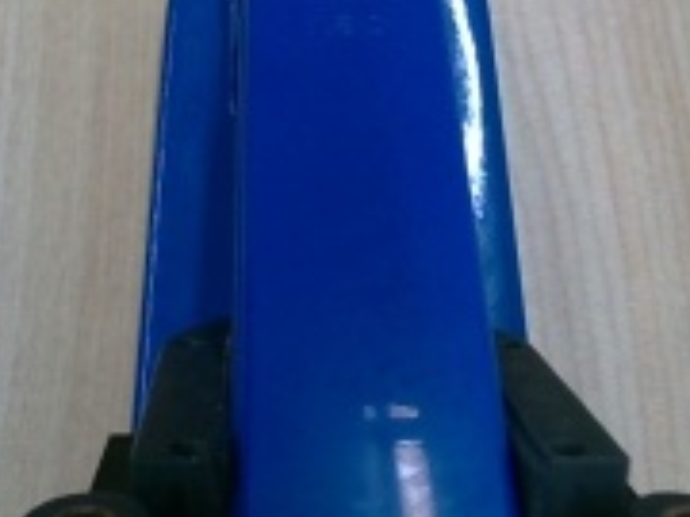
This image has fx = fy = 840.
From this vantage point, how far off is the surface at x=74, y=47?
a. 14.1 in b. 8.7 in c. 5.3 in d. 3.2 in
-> c
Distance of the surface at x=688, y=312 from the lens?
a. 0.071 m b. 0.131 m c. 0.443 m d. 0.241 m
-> b
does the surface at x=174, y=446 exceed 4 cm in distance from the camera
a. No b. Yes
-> b
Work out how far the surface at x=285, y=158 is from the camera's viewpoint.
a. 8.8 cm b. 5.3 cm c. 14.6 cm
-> a
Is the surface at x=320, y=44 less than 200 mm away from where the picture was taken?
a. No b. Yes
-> b
